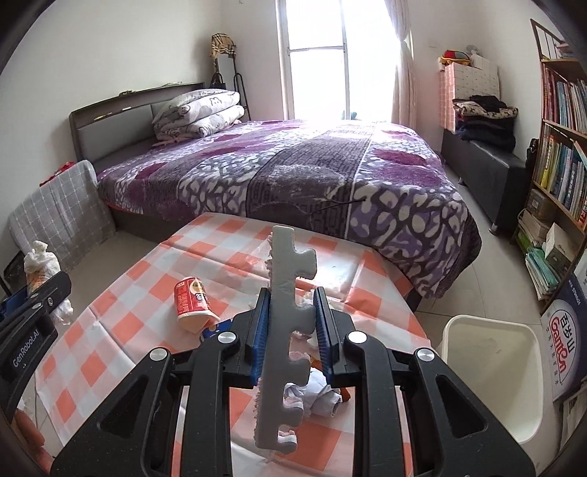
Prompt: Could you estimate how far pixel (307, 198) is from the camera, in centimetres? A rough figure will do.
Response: I'd estimate 51 cm.

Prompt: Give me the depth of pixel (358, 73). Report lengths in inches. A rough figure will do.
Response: 73 in, roughly.

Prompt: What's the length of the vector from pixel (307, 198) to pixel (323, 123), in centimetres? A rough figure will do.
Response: About 123 cm, straight-line.

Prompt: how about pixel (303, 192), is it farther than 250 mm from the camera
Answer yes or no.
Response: Yes.

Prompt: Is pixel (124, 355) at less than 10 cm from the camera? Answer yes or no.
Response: No.

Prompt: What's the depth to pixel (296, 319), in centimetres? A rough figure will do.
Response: Estimated at 11 cm.

